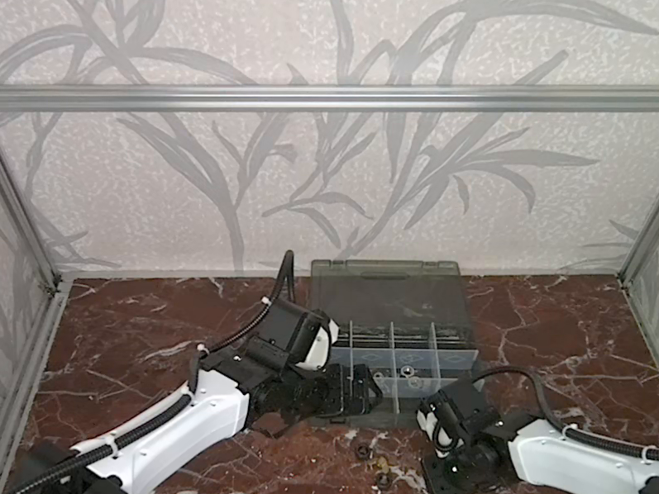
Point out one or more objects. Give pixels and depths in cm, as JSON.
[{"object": "aluminium back crossbar", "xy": [366, 99], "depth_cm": 99.0}]
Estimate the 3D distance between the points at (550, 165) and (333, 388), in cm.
63.7
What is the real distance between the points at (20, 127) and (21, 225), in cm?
19.1
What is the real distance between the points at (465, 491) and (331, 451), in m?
0.24
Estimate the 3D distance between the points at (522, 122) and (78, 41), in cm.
72.2
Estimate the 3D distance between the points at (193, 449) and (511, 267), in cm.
92.3
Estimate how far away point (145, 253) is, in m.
1.24
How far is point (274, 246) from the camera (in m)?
1.24
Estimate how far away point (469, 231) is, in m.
1.22
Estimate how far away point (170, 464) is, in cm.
54.6
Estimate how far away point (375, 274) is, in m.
1.24
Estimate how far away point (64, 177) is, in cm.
110.1
